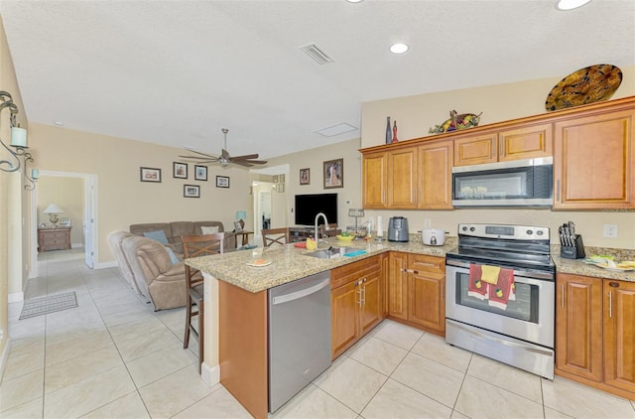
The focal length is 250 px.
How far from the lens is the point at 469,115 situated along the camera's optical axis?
2.77 meters

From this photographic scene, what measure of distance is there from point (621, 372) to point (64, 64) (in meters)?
5.65

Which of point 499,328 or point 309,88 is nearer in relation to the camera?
point 499,328

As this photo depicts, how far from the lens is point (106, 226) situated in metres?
5.36

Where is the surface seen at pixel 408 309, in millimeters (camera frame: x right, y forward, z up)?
(991, 2684, -1088)

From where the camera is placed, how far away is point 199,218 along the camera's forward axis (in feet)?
22.6

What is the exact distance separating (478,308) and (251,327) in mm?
1980

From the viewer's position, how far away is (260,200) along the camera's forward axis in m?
10.5

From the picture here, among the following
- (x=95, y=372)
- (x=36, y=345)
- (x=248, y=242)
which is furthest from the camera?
(x=248, y=242)

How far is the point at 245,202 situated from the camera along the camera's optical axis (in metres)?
7.86

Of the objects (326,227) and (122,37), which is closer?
(122,37)

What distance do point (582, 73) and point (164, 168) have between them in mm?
7423

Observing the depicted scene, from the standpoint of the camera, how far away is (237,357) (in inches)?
66.7

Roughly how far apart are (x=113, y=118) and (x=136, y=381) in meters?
4.38

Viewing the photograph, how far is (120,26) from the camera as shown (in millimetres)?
2098

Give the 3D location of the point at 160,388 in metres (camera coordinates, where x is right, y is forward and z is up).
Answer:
(-1.17, 1.83, -1.33)

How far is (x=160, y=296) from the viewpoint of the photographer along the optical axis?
3072 mm

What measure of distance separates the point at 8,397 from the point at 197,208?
214 inches

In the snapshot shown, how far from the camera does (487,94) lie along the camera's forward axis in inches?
109

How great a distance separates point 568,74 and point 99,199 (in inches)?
305

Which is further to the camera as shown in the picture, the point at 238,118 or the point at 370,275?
the point at 238,118

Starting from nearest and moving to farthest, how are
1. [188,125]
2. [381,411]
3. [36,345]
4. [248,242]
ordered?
[381,411] < [36,345] < [188,125] < [248,242]

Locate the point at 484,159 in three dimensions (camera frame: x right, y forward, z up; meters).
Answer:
(1.73, 2.54, 0.52)
